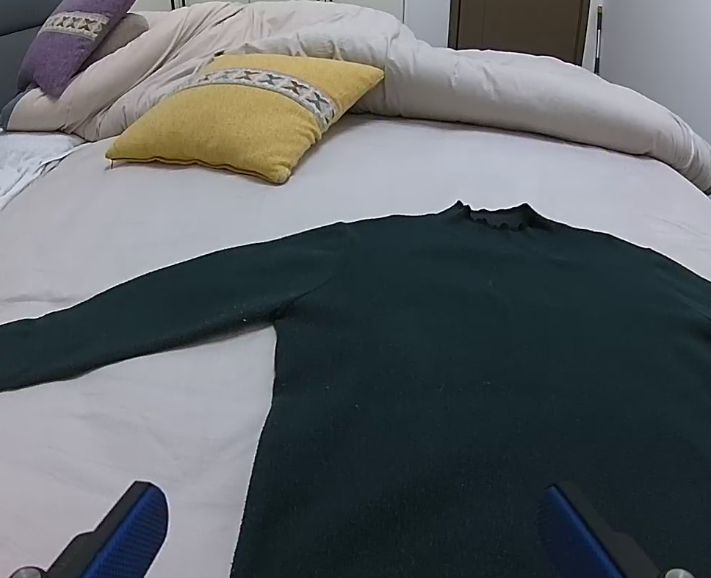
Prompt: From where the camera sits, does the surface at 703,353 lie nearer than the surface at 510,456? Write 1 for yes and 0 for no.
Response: 0

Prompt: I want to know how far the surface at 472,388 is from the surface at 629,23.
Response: 253.5 centimetres

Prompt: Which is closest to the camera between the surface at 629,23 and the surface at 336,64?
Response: The surface at 336,64

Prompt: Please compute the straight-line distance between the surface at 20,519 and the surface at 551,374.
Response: 40.3 centimetres

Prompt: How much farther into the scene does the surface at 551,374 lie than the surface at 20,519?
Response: 10.0 centimetres

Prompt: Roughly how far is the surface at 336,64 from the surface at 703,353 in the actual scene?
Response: 72.1 centimetres

